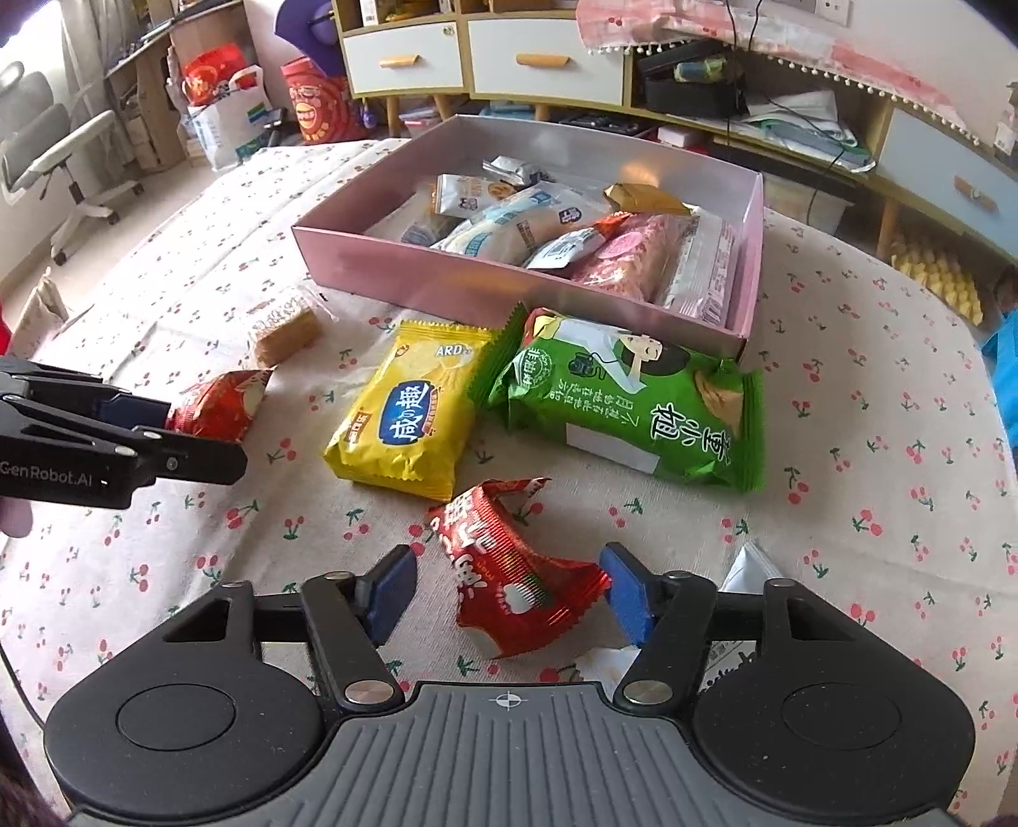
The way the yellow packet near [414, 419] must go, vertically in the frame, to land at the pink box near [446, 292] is up.
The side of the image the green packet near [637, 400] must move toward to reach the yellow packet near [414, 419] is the left.
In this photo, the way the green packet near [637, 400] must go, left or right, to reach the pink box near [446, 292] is left.
